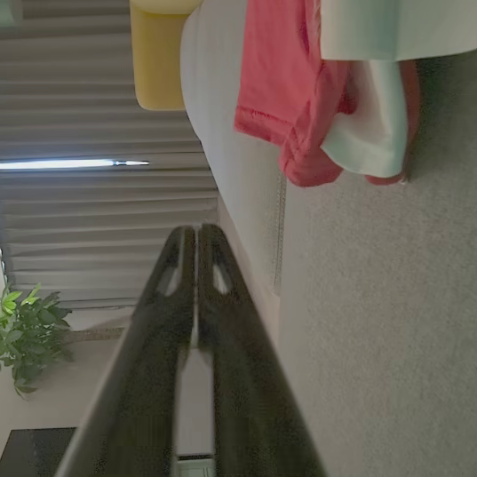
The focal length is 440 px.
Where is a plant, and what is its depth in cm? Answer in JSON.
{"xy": [27, 327], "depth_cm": 339.9}
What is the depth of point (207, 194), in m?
3.983
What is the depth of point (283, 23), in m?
0.219
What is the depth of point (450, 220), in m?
0.168
